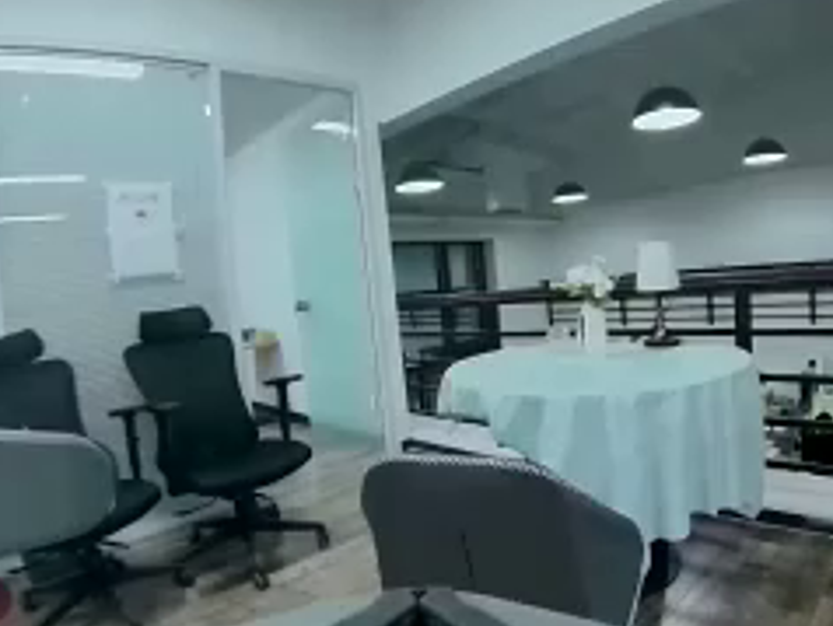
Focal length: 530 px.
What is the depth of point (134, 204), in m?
2.264
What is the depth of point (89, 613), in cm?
159.2
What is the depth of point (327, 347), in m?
3.624
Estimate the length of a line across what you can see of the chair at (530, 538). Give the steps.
Real size ≈ 40.5 cm
Edges: (364, 512), (641, 556)
Apparent size = √((641 - 364)² + (556 - 512)²) = 280 px
